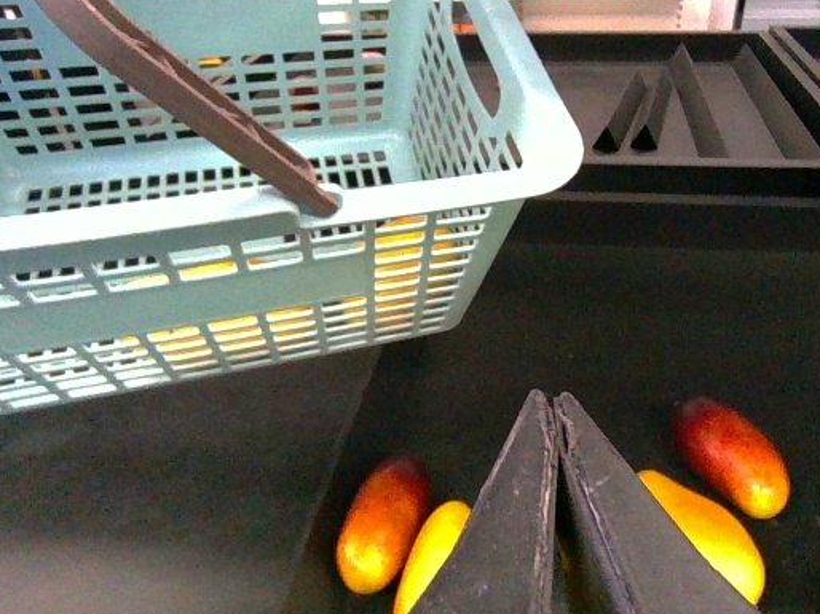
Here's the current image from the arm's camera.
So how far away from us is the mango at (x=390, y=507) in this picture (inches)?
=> 19.4 inches
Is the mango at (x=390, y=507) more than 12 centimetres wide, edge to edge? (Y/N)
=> N
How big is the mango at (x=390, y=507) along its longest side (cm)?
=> 11.4 centimetres
